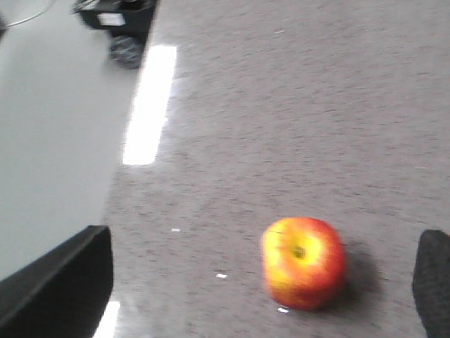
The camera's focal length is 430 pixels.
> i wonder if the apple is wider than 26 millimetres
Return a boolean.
True
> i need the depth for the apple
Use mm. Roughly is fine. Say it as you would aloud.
Three hundred thirty millimetres
